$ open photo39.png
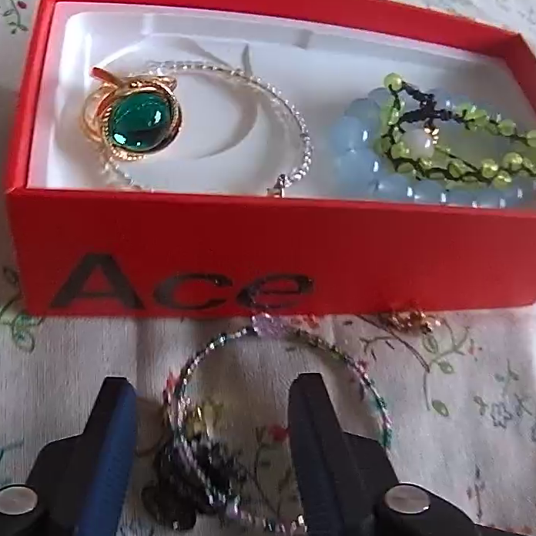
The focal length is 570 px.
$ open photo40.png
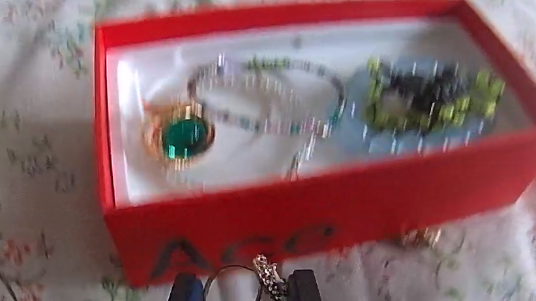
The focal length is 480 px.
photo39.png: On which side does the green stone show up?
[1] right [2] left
[2]
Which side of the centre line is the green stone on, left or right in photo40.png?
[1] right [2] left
[2]
